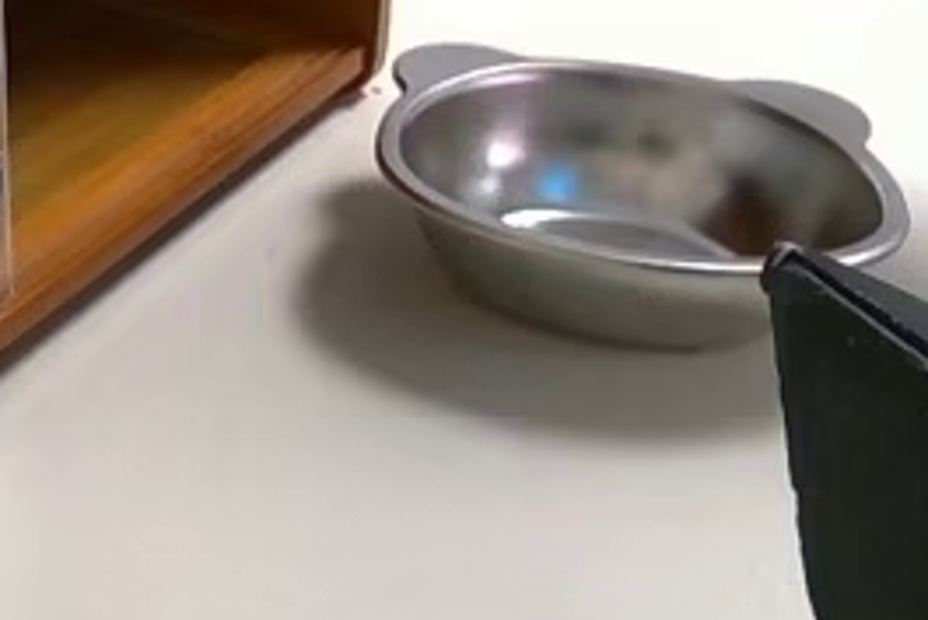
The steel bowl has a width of 132 millimeters.
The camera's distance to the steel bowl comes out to 427 millimeters.
